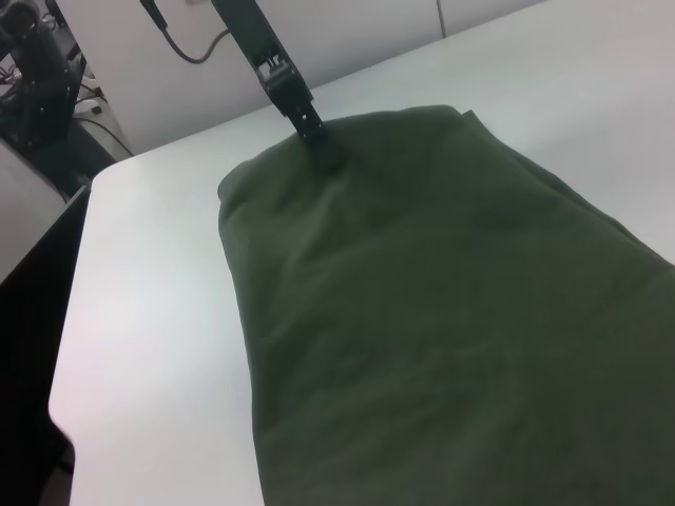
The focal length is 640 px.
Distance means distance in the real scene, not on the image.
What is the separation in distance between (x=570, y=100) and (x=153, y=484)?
43.1cm

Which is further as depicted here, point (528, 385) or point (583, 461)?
point (528, 385)

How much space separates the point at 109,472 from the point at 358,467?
0.475 feet

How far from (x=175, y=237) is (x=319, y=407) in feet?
0.885

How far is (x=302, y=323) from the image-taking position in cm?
38.4

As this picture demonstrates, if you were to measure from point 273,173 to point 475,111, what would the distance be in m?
0.191

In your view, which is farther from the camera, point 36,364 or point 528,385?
point 36,364

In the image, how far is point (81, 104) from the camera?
61.87 inches

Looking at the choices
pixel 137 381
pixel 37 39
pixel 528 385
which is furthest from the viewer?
pixel 37 39

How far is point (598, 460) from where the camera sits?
265mm

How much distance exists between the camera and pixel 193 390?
382mm

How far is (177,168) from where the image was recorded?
669 mm

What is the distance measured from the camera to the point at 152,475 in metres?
0.338

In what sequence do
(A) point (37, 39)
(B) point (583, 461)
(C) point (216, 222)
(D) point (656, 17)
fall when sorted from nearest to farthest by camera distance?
1. (B) point (583, 461)
2. (C) point (216, 222)
3. (D) point (656, 17)
4. (A) point (37, 39)

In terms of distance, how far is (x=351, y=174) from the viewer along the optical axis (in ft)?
1.651

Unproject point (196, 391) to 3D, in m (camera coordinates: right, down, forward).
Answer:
(-0.087, 0.081, 0.381)

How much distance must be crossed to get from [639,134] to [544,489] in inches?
11.99

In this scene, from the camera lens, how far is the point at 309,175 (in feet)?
1.706

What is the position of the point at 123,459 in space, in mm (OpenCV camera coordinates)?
(-121, 112, 354)

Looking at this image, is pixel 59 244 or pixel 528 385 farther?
pixel 59 244

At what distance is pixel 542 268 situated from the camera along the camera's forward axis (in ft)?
1.218

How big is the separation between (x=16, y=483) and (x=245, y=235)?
29.7 centimetres

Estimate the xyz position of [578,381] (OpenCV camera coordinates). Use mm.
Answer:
(110, 59, 301)
